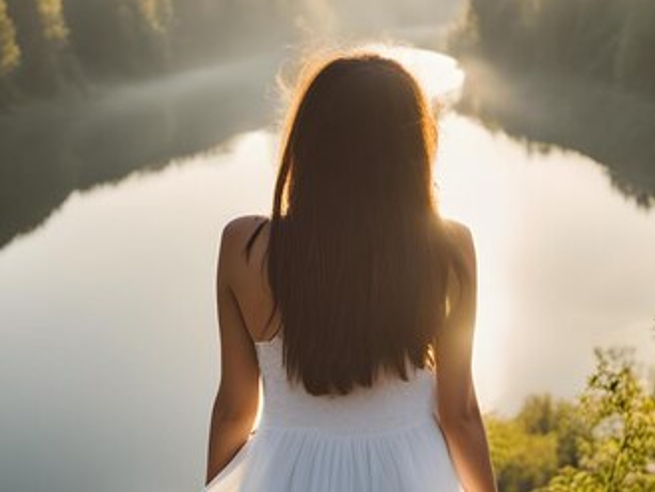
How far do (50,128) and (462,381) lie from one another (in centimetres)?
4097

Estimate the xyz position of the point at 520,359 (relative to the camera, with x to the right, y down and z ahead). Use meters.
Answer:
(3.41, 2.01, 20.36)

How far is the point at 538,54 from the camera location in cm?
5034

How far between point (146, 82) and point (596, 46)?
2134cm

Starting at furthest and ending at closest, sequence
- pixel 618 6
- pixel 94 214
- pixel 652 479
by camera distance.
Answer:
1. pixel 618 6
2. pixel 94 214
3. pixel 652 479

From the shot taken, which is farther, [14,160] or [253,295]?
[14,160]

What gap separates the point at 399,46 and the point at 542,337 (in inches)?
740

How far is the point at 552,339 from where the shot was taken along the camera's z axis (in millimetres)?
21159

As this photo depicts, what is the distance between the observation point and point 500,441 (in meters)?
14.4

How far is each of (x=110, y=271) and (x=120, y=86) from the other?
27.7 meters

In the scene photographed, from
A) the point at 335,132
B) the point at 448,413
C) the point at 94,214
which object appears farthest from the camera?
the point at 94,214

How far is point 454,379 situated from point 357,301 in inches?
17.2

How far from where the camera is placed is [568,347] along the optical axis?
2068cm

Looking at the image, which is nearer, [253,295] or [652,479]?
[253,295]

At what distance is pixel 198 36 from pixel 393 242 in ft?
214

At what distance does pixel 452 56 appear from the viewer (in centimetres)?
6398

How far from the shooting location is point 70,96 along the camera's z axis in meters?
47.0

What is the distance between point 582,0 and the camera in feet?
155

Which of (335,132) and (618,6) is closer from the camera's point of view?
(335,132)

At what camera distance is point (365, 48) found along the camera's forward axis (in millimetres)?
2687

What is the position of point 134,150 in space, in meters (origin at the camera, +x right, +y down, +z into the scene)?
(-6.60, -3.27, 40.10)

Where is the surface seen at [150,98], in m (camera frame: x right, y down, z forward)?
(-7.91, -6.58, 52.37)

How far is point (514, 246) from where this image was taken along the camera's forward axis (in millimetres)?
27058
